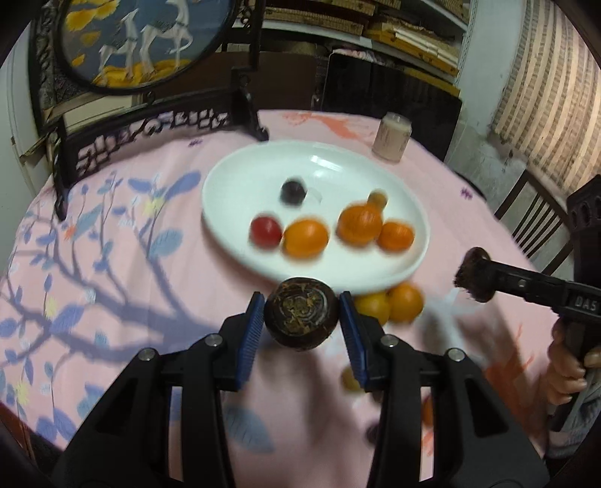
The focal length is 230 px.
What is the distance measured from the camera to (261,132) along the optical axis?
379 mm

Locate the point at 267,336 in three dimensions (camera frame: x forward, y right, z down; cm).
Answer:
(16.5, -2.5, 7.5)

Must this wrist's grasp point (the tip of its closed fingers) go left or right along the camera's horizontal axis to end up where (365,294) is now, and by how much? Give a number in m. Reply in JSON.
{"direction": "right", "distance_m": 0.051}

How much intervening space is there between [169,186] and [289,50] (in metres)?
1.045

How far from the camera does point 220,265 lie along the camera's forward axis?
19.8 centimetres

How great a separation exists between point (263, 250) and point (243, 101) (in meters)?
0.314

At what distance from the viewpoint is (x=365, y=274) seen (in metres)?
0.211

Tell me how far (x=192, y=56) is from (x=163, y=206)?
0.259m

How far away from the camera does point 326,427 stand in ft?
0.398

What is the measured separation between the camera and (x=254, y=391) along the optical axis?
13.4 cm

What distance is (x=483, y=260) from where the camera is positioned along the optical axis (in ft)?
0.398

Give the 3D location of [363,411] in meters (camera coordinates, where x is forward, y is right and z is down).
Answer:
(0.131, 0.047, 0.129)

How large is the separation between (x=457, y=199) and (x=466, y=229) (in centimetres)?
8.6

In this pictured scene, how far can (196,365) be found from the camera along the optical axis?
62 millimetres

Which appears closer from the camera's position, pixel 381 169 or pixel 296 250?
pixel 296 250

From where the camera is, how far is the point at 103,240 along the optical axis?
18.9 centimetres

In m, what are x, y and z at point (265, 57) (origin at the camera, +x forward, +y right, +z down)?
(0.803, -0.157, -0.823)

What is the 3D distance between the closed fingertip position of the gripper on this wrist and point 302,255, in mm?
70

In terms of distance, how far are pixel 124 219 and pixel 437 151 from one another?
1.660m

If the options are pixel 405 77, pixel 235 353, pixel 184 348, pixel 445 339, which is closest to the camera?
pixel 235 353

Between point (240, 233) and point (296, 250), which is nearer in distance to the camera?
point (296, 250)

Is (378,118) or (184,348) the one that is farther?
(378,118)

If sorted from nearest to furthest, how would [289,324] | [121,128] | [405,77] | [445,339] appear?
[289,324] < [445,339] < [121,128] < [405,77]

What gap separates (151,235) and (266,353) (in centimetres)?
16.3

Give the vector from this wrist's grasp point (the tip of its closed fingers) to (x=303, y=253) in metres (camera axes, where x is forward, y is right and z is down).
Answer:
(0.066, 0.003, -0.022)

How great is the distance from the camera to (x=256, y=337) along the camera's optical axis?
0.322 feet

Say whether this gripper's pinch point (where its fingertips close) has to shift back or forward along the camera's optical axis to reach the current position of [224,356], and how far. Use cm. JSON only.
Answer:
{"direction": "back", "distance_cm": 5.8}
